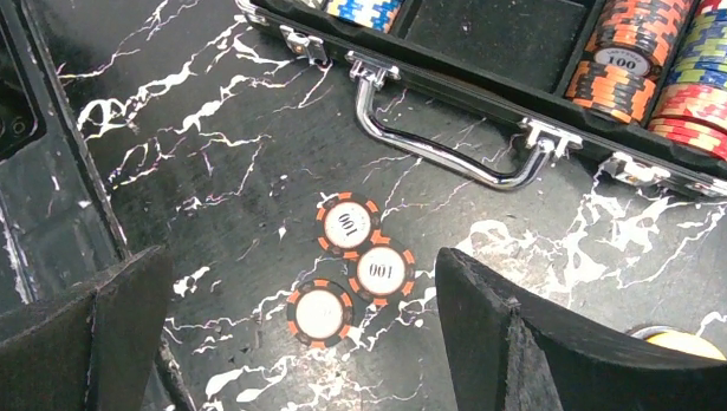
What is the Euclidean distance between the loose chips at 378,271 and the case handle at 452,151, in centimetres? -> 8
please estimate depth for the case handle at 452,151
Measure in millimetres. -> 304
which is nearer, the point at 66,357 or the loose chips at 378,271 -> point at 66,357
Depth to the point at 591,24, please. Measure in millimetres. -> 288
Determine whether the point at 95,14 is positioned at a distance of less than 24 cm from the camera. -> Nope
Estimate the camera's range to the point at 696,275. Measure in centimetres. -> 29
